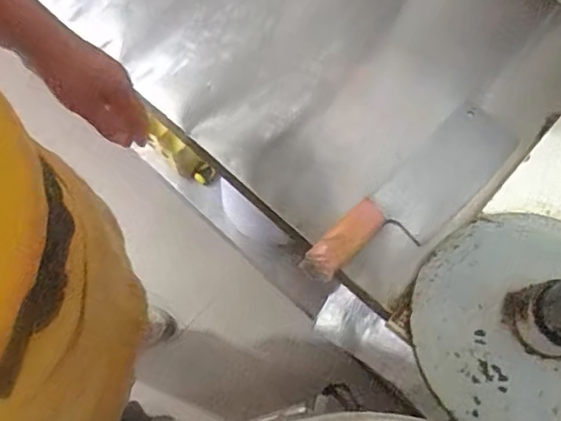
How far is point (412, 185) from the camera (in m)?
0.604
